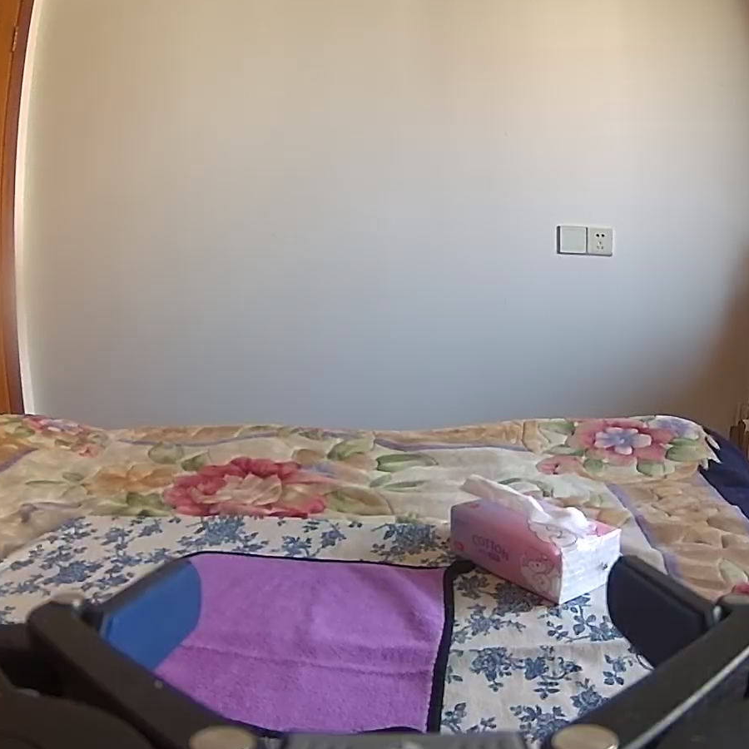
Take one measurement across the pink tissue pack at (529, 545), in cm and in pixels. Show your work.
True size ≈ 8.6 cm
Endpoints: (513, 582), (549, 502)
Size in pixels = √((549 - 513)² + (582 - 502)²) = 88 px
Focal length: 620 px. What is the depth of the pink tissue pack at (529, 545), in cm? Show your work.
Distance from the camera = focal length × true size / size in pixels = 620 × 8.6 / 88 = 60.6 cm
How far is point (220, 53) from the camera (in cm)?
172.0
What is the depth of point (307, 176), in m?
1.809
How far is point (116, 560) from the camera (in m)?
0.625
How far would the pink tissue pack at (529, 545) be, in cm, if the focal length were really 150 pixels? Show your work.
Distance from the camera = focal length × true size / size in pixels = 150 × 8.6 / 88 = 14.7 cm
